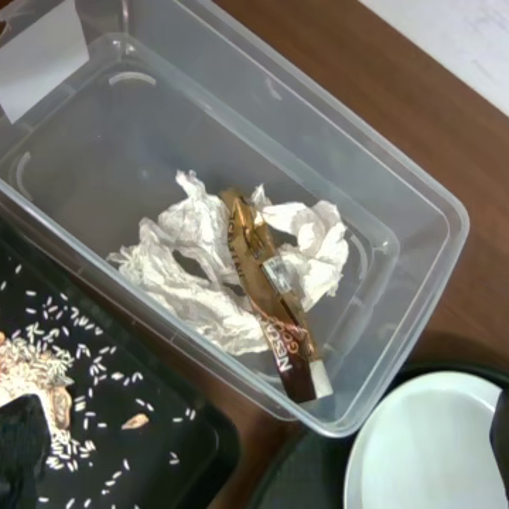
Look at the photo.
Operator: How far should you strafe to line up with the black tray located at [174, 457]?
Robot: Left by 7.0 centimetres
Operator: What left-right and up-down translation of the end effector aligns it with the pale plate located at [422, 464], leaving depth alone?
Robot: Right by 11.9 centimetres, then down by 24.0 centimetres
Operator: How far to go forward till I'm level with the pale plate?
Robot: Roughly 18.5 centimetres
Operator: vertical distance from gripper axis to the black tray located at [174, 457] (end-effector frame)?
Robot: Down by 20.0 centimetres
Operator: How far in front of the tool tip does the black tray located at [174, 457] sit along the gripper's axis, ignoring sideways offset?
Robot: Roughly 15.8 centimetres
